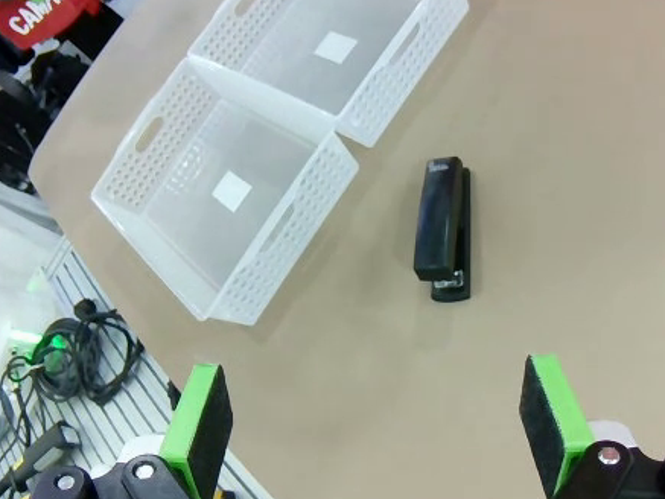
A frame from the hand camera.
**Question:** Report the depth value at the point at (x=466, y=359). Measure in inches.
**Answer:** I'd estimate 16.7 in.

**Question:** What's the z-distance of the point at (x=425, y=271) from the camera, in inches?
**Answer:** It's roughly 16.2 in from the lens.

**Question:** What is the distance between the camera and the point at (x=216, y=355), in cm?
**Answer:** 55.6 cm, roughly.

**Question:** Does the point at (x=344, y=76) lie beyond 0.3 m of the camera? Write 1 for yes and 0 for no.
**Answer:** 1

